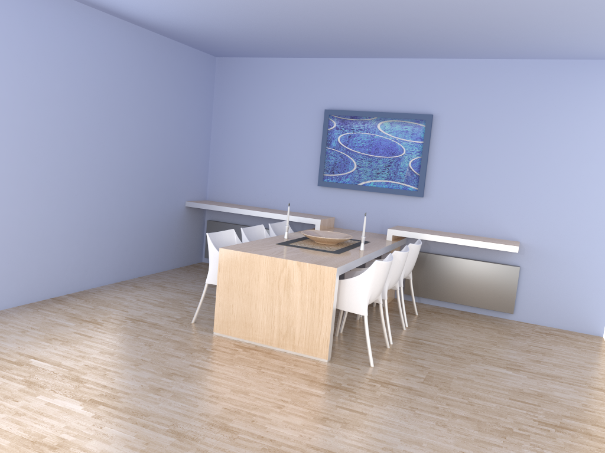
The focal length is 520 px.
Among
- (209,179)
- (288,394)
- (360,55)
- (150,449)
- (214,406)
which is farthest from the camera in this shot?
(209,179)

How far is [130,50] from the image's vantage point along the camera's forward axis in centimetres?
536

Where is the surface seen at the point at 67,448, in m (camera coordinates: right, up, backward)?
(-1.12, -1.06, -2.50)

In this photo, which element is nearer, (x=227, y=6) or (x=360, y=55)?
(x=227, y=6)

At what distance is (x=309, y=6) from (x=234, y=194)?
3.07 meters

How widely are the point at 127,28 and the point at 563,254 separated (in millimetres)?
4968

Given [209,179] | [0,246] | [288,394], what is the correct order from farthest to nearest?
[209,179] → [0,246] → [288,394]

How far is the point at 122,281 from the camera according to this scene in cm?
568

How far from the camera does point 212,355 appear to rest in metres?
3.81

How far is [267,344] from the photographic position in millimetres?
4083

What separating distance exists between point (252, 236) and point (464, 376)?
2399mm

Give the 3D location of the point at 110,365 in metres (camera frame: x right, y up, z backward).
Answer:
(-1.28, -0.93, -3.48)

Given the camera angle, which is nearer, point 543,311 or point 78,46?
point 78,46

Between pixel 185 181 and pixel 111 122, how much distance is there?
4.68 ft

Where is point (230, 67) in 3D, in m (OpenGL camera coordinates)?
(-0.92, 2.03, -6.68)

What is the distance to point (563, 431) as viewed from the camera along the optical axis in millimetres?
3139

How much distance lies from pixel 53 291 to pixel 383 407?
10.8 feet

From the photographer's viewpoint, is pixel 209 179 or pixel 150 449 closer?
pixel 150 449

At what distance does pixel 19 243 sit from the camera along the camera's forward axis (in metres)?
4.46

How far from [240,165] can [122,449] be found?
4.59 meters

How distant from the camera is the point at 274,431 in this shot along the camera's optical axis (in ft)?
9.30

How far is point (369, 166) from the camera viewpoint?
5.98 meters

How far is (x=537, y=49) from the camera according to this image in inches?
193
